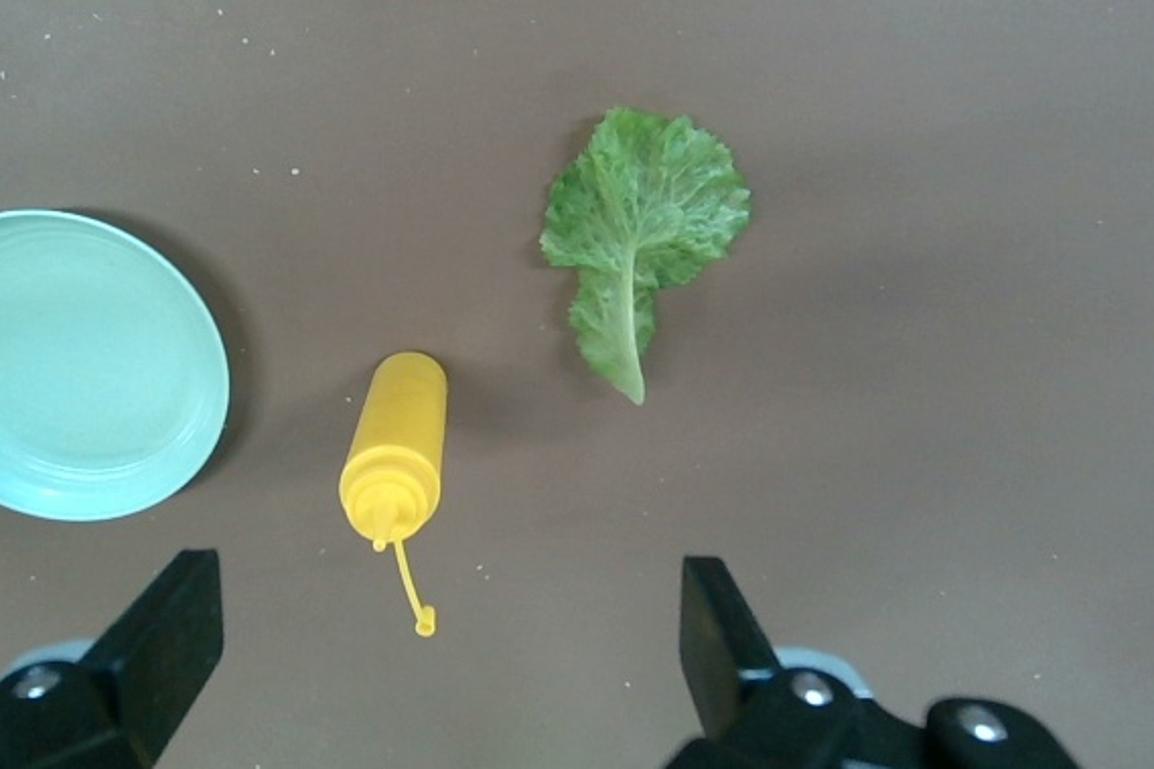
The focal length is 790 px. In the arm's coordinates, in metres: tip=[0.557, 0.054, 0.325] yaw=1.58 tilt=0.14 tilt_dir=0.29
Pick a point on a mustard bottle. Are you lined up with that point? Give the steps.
Mustard bottle: at (390, 485)
Where the gripper would land: (465, 254)
Offset right in the picture: about -0.035 m
Offset up in the picture: about -0.074 m
Picture right, in the arm's axes = (cos(yaw), sin(yaw)) = (cos(1.58), sin(1.58)) = (-0.009, 1.000)
Picture up, in the arm's axes = (-sin(yaw), cos(yaw)) = (-1.000, -0.009)
Move = offset right * picture right + offset up * picture up = -0.035 * (-0.009, 1.000) + (-0.074) * (-1.000, -0.009) = (0.074, -0.034) m
Target = tip + move = (0.557, 0.054) + (0.074, -0.034) = (0.631, 0.020) m
Length of the move = sqrt(0.074^2 + (-0.034)^2) = 0.081 m
Lined up (within 0.02 m)? 0.081 >= 0.02, so no
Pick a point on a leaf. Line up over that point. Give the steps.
Leaf: at (647, 207)
Where the gripper would land: (465, 254)
Offset right in the picture: about 0.107 m
Offset up in the picture: about 0.028 m
Picture right, in the arm's axes = (cos(yaw), sin(yaw)) = (cos(1.58), sin(1.58)) = (-0.009, 1.000)
Picture up, in the arm's axes = (-sin(yaw), cos(yaw)) = (-1.000, -0.009)
Move = offset right * picture right + offset up * picture up = 0.107 * (-0.009, 1.000) + 0.028 * (-1.000, -0.009) = (-0.029, 0.107) m
Target = tip + move = (0.557, 0.054) + (-0.029, 0.107) = (0.528, 0.161) m
Length of the move = sqrt((-0.029)^2 + 0.107^2) = 0.111 m
Lined up to begin with (within 0.02 m)? 0.111 >= 0.02, so no
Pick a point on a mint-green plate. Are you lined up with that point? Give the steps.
Mint-green plate: at (55, 366)
Where the gripper would land: (465, 254)
Offset right in the picture: about -0.256 m
Offset up in the picture: about -0.064 m
Picture right, in the arm's axes = (cos(yaw), sin(yaw)) = (cos(1.58), sin(1.58)) = (-0.009, 1.000)
Picture up, in the arm's axes = (-sin(yaw), cos(yaw)) = (-1.000, -0.009)
Move = offset right * picture right + offset up * picture up = -0.256 * (-0.009, 1.000) + (-0.064) * (-1.000, -0.009) = (0.066, -0.255) m
Target = tip + move = (0.557, 0.054) + (0.066, -0.255) = (0.623, -0.201) m
Length of the move = sqrt(0.066^2 + (-0.255)^2) = 0.263 m
Lined up (within 0.02 m)? 0.263 >= 0.02, so no
